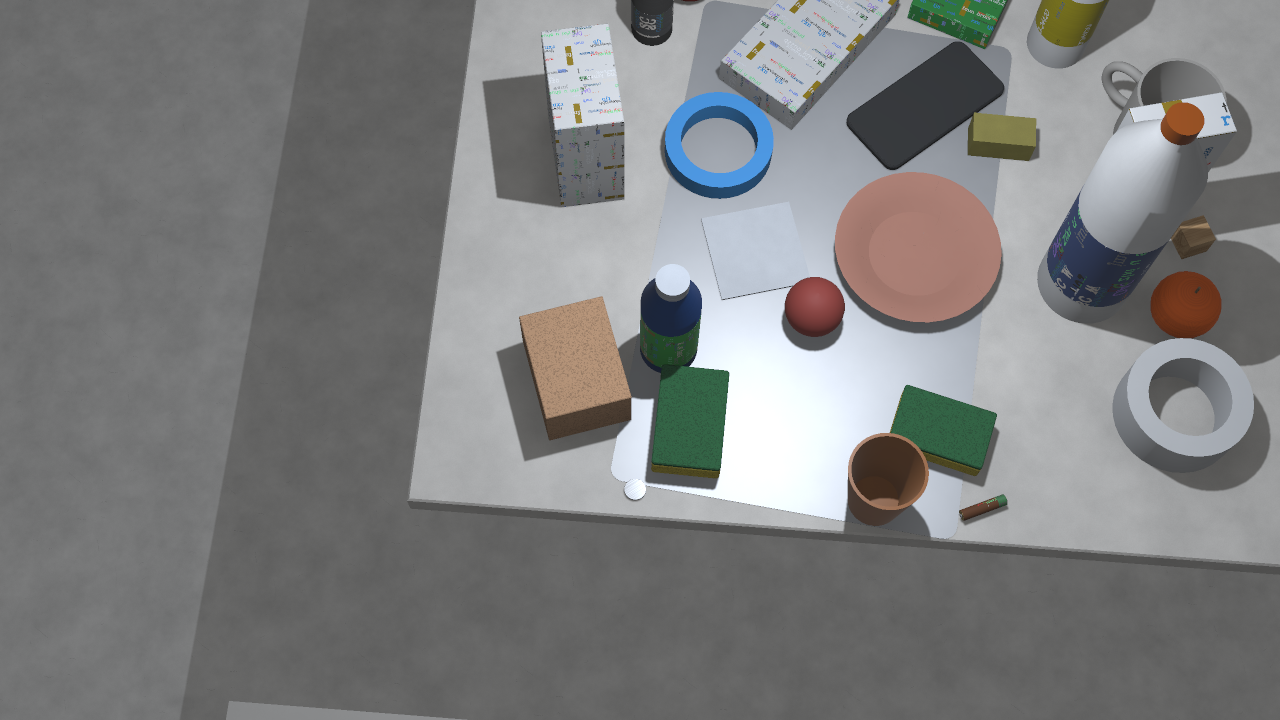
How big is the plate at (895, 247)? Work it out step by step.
Physical span ≈ 15.9 cm
Edges: (835, 247), (1000, 247)
Apparent span = 1000 - 835 = 165 px
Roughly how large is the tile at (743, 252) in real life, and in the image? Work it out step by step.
Physical span ≈ 8.8 cm
Edges: (711, 259), (799, 241)
Apparent span = √((799 - 711)² + (259 - 241)²) = 90 px
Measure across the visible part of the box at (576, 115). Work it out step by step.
Physical span ≈ 6.5 cm
Edges: (549, 119), (621, 110)
Apparent span = √((621 - 549)² + (119 - 110)²) = 73 px
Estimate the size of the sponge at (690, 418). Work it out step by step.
Physical span ≈ 10.2 cm
Edges: (685, 474), (695, 367)
Apparent span = √((695 - 685)² + (474 - 367)²) = 107 px
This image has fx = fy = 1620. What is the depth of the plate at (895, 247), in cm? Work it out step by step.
Depth = focal length × physical span / apparent span = 1620 × 15.9 / 165 = 156.1 cm
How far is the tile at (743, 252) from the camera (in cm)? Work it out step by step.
Depth = focal length × physical span / apparent span = 1620 × 8.8 / 90 = 158.4 cm
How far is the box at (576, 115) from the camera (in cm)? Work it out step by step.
Depth = focal length × physical span / apparent span = 1620 × 6.5 / 73 = 144.2 cm
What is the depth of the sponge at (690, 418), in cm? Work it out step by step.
Depth = focal length × physical span / apparent span = 1620 × 10.2 / 107 = 154.4 cm
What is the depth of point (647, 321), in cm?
143.6
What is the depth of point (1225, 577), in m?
2.31
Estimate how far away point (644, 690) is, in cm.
224.8
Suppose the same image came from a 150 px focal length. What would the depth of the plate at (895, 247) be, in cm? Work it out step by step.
Depth = focal length × physical span / apparent span = 150 × 15.9 / 165 = 14.5 cm
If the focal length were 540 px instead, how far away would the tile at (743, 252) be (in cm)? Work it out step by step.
Depth = focal length × physical span / apparent span = 540 × 8.8 / 90 = 52.8 cm
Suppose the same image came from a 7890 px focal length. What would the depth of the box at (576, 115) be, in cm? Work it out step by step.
Depth = focal length × physical span / apparent span = 7890 × 6.5 / 73 = 702.5 cm
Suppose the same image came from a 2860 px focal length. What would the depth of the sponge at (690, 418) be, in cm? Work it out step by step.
Depth = focal length × physical span / apparent span = 2860 × 10.2 / 107 = 272.6 cm
